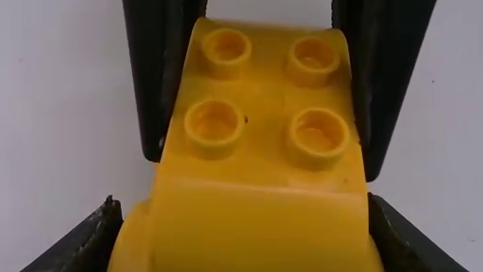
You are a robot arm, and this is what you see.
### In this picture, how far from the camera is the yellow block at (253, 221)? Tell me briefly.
Roughly 2.3 in from the viewpoint.

